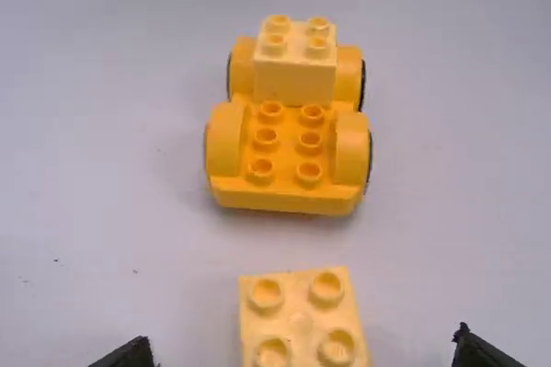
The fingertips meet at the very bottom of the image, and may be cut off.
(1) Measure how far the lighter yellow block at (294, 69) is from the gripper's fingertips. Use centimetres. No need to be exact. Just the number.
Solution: 10
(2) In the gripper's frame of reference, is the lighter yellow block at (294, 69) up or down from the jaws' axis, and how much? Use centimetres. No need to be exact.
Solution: 7 up
